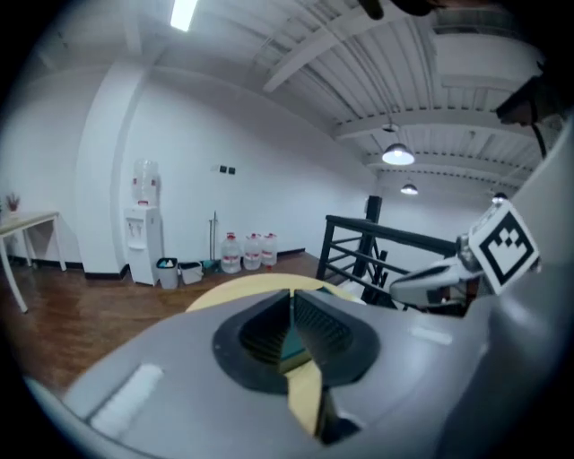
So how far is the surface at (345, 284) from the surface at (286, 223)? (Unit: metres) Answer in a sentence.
The vector from the surface at (345, 284) to the surface at (286, 223) has a length of 1.30 meters.
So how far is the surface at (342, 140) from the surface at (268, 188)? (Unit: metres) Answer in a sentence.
The vector from the surface at (342, 140) to the surface at (268, 188) has a length of 2.22 meters.
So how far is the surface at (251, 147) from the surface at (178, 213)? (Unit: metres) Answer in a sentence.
The vector from the surface at (251, 147) to the surface at (178, 213) has a length of 1.20 meters.
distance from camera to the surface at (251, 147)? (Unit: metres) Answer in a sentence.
From the viewpoint of this photo, the surface at (251, 147) is 1.56 meters away.
